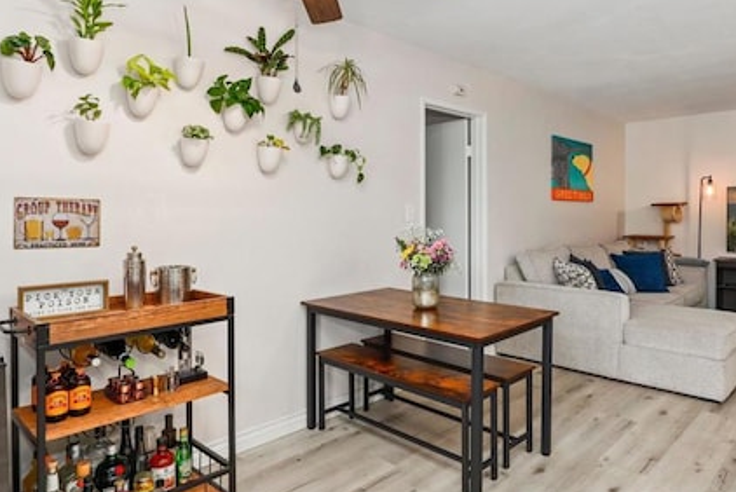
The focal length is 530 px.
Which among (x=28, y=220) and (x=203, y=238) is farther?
(x=203, y=238)

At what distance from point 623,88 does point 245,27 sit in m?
3.71

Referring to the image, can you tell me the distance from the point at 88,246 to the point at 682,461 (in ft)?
9.86

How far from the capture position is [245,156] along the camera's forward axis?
8.95 ft

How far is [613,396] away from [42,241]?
136 inches

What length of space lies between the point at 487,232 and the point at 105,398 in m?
3.14

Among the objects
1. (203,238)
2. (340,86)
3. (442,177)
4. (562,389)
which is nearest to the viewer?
(203,238)

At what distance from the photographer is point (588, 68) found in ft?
13.8

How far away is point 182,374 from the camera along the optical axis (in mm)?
2271

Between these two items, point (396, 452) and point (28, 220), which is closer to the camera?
point (28, 220)

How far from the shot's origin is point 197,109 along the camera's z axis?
253cm

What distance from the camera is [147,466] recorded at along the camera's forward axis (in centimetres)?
214

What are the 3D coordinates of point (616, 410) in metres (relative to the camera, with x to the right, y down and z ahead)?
(1.57, 1.03, 3.35)

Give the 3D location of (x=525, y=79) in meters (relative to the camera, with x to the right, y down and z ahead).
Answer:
(1.40, -1.48, 4.54)

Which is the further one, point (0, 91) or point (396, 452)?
point (396, 452)

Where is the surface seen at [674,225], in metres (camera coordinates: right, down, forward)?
(3.75, -0.26, 6.36)

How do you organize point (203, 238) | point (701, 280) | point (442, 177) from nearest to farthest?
point (203, 238), point (442, 177), point (701, 280)

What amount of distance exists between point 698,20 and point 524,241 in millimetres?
2247

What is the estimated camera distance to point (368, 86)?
11.0 ft

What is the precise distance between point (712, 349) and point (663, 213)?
10.8ft

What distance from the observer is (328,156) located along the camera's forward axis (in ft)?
10.2

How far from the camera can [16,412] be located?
6.44 feet

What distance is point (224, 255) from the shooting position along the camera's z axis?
2.67m
